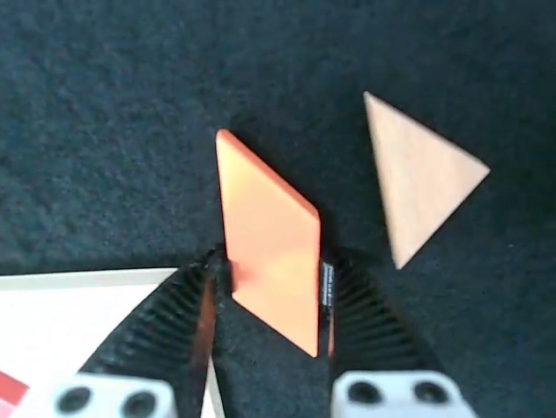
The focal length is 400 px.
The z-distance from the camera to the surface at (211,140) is 10.3 centimetres.
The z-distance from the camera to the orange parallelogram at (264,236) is 11.2 centimetres.
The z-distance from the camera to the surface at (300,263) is 11.4 centimetres.
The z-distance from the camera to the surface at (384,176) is 9.7 centimetres.
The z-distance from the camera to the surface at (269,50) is 9.3 centimetres.
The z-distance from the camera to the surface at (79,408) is 7.1 centimetres.
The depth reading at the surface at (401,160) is 9.4 centimetres.
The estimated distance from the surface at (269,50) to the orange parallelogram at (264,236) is 4.8 centimetres.
